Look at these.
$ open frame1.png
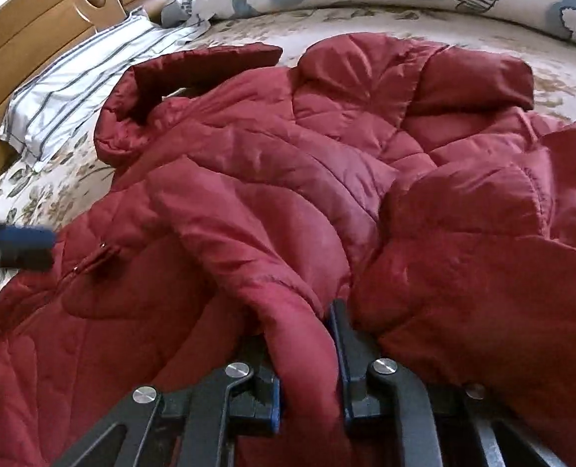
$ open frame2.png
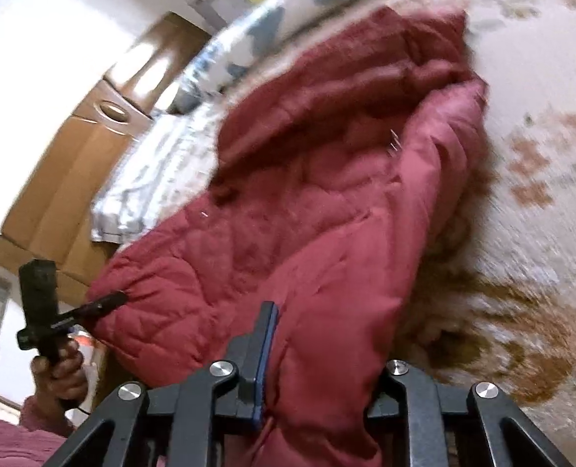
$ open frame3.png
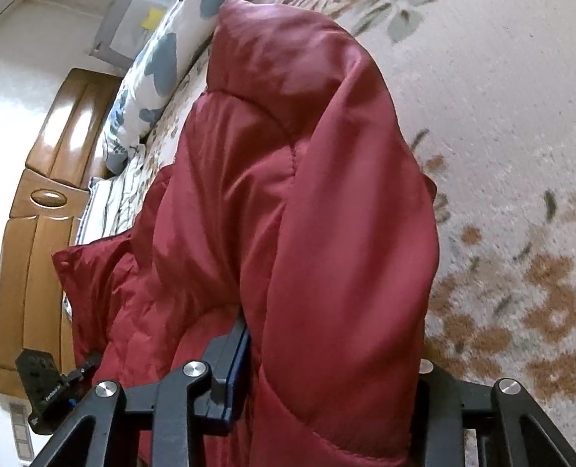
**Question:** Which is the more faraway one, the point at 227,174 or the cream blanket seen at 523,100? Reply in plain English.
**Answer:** Measured from the camera, the farther of the point at 227,174 and the cream blanket seen at 523,100 is the cream blanket seen at 523,100.

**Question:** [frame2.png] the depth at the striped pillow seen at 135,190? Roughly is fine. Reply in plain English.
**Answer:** From the lens, the striped pillow seen at 135,190 is about 112 centimetres away.

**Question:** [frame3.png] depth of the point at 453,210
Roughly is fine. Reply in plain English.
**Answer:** The point at 453,210 appears at a camera distance of 16 centimetres.

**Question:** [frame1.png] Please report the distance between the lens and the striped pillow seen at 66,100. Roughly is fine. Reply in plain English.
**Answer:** Measured from the camera, the striped pillow seen at 66,100 is 69 centimetres away.

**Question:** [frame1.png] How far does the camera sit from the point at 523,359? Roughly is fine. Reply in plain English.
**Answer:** The point at 523,359 is at a depth of 6 centimetres.

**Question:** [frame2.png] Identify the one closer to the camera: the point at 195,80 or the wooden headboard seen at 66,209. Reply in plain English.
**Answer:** Of the point at 195,80 and the wooden headboard seen at 66,209, the shallower in depth is the wooden headboard seen at 66,209.

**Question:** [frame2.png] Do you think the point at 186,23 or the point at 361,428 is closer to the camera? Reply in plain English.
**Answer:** Measured from the camera, the closer of the point at 186,23 and the point at 361,428 is the point at 361,428.

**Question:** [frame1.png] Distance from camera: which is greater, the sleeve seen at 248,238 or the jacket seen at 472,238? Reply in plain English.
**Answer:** Seen from the camera, of the sleeve seen at 248,238 and the jacket seen at 472,238 the further one is the sleeve.

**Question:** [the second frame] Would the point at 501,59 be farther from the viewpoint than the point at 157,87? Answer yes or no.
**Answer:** no

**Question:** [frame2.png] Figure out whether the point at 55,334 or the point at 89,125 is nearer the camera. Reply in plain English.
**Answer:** Of the point at 89,125 and the point at 55,334, the camera is closer to the point at 55,334.

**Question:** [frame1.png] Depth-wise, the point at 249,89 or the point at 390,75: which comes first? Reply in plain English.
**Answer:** Looking at the point at 249,89 and the point at 390,75, the camera sits closer to the point at 390,75.

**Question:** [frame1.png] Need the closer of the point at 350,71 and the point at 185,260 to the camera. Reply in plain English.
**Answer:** Of the point at 350,71 and the point at 185,260, the lower depth value goes to the point at 185,260.

